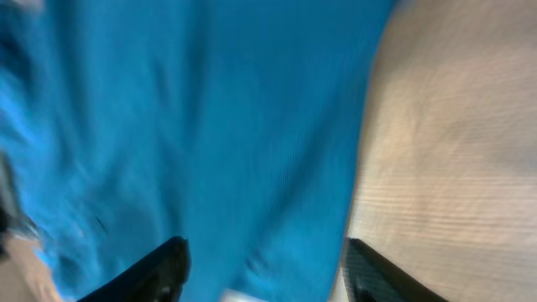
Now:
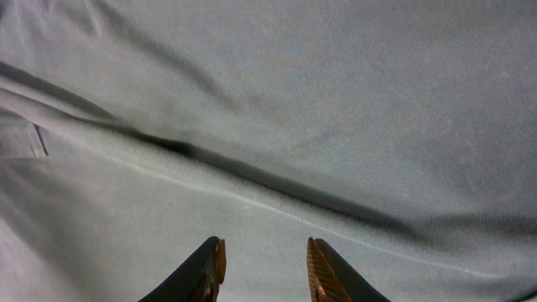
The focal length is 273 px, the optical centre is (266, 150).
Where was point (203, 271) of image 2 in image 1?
on the gripper
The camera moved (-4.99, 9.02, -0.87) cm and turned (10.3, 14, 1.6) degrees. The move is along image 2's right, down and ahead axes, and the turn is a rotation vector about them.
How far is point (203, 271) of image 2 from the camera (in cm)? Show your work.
In image 1: it moves with the camera, so can't triangulate
Estimated depth ≈ 6.9 cm
